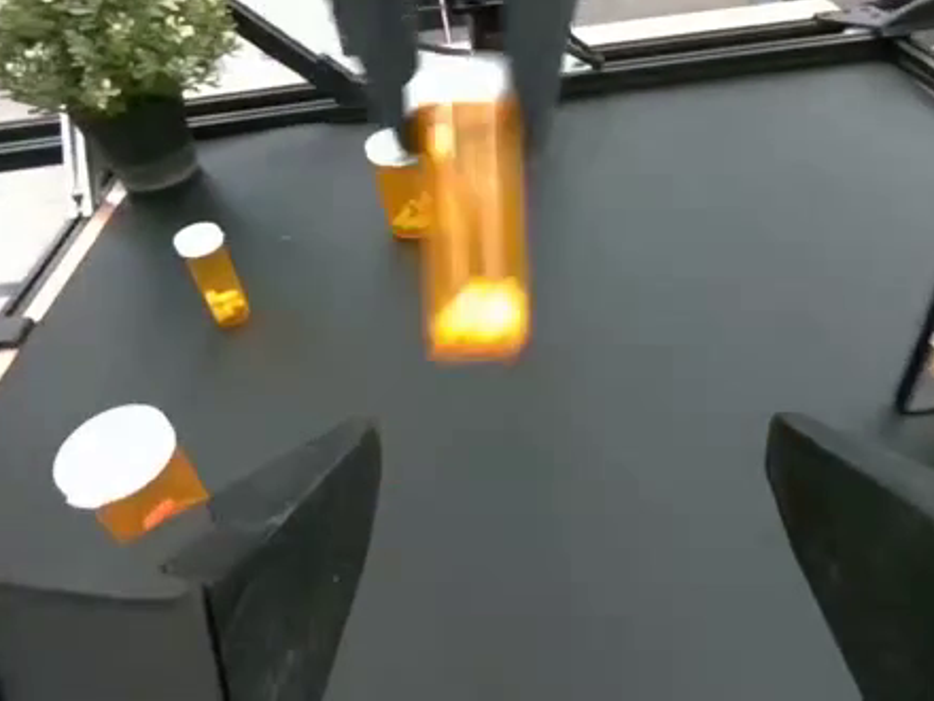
Listing them right to left as the camera sees them, which should I name first, the white cap near (113, 455) or the orange medicine bottle near (463, 98)? The orange medicine bottle.
Someone faces the lens and wants the white cap near (113, 455). Starting from the orange medicine bottle near (463, 98), which way should they reach, their right or left? Right.
With a depth crop keeping only points farther than some threshold, which of the white cap near (113, 455) or the orange medicine bottle near (463, 98) could be kept while the other is removed? The white cap.
Sweeping your gaze up the frame from its lower edge, which would you notice first, the orange medicine bottle near (463, 98) or the white cap near (113, 455)? The white cap.
